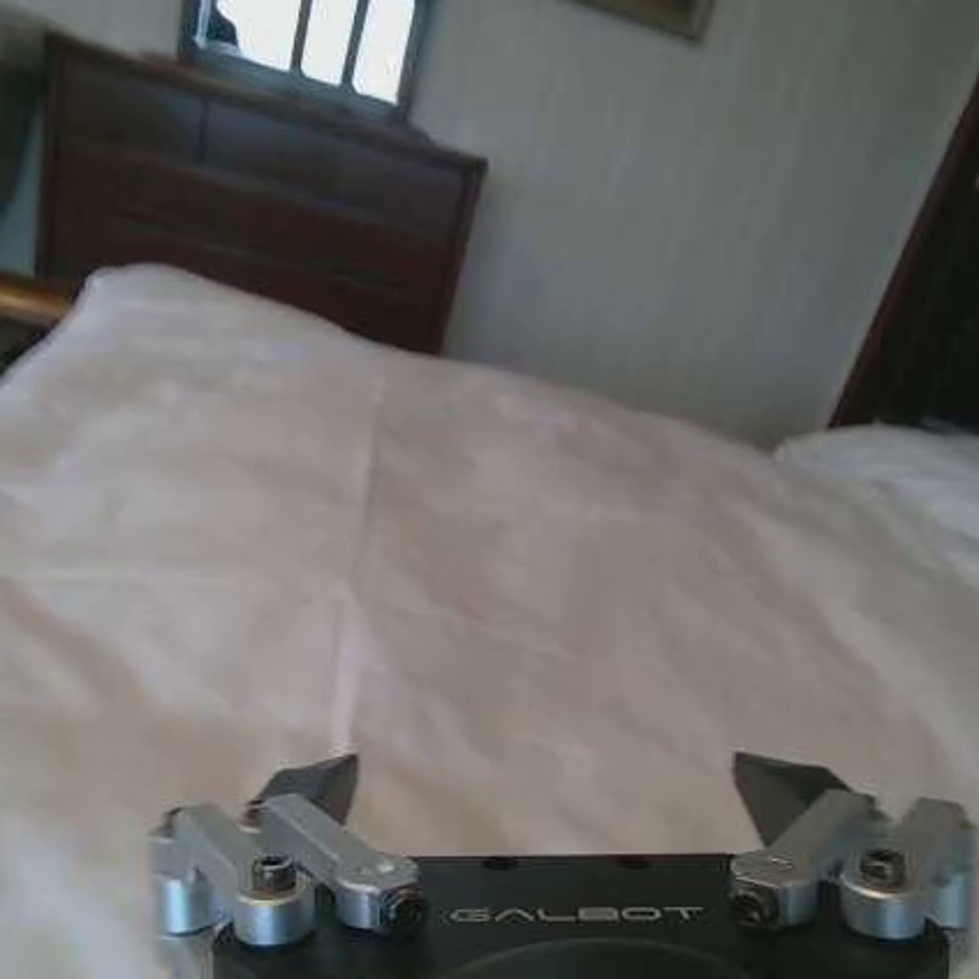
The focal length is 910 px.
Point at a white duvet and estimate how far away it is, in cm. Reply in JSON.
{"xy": [234, 542], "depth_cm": 55.1}
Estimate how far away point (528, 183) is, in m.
3.013
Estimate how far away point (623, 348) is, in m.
3.291
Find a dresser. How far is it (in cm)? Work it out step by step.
Position in the image: (306, 207)
Opposite edges: (44, 154), (464, 253)
Size in the image = √((464 − 44)² + (253 − 154)²) = 432 px
Real size ≈ 113.4 cm
Distance = focal length × real size / size in the image = 910 × 113.4 / 432 = 238.9 cm
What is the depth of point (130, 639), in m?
0.443
